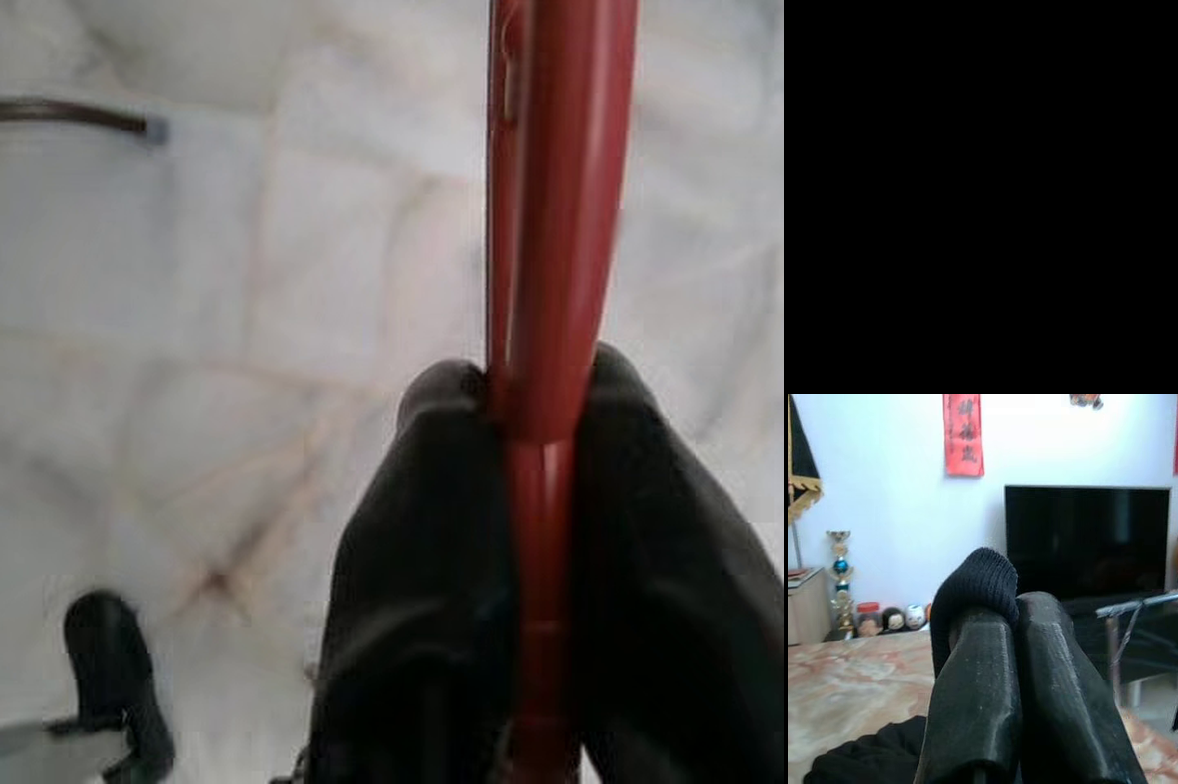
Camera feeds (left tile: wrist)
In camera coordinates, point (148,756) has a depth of 591 mm.
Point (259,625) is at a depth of 652 mm.
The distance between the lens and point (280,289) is 713 mm.
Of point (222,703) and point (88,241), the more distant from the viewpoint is point (88,241).
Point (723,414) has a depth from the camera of 713 mm.
